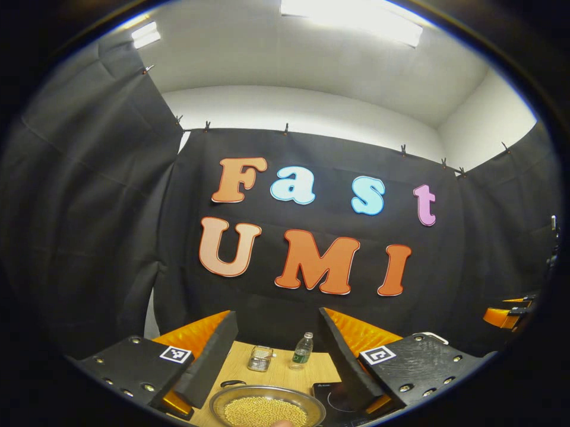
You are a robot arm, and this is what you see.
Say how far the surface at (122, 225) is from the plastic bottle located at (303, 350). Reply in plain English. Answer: approx 36.4 in
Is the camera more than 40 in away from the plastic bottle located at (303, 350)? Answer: no
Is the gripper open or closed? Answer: The gripper is open, with a wide gap between its two jaws.
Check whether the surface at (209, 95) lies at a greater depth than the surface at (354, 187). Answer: yes
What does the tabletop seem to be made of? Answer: It seems to be made of light-coloured wood.
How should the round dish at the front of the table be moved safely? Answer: Hold it by the rim and keep it level so the small yellowish pieces inside don't spill.
